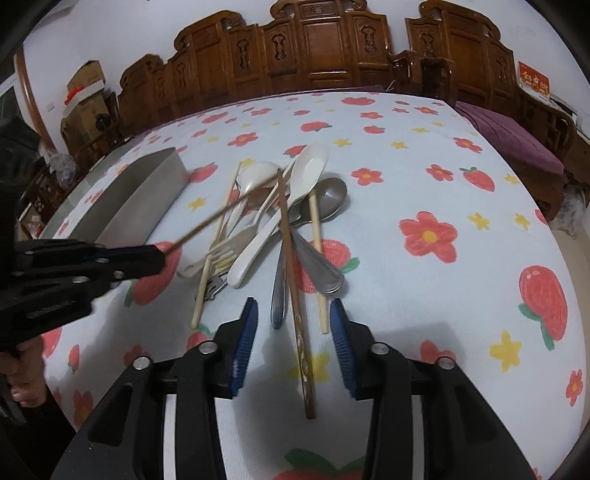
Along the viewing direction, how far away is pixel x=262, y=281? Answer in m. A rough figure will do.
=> 0.17 m
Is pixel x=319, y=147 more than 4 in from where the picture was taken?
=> yes
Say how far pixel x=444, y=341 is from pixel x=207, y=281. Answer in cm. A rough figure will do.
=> 18 cm
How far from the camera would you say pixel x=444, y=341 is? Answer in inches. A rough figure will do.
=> 4 in
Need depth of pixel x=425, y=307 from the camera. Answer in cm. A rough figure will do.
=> 13 cm
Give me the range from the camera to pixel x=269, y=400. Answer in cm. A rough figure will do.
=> 11 cm
